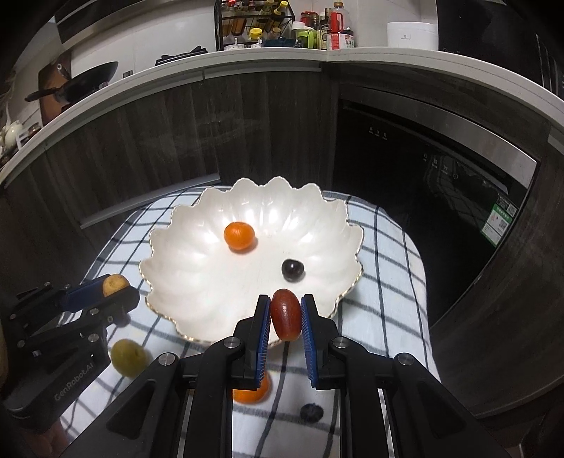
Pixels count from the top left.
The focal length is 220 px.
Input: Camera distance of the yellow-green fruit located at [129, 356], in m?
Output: The camera is 0.168 m from the yellow-green fruit located at [129, 356].
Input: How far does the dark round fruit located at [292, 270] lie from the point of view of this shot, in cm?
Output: 27.3 cm or so.
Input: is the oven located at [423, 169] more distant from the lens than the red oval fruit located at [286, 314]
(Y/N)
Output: Y
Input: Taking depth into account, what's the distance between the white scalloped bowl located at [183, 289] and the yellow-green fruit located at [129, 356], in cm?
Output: Around 12.1 cm, point to point.
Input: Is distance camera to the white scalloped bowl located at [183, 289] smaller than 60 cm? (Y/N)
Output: Y
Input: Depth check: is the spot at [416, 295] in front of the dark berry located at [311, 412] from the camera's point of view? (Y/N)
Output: N
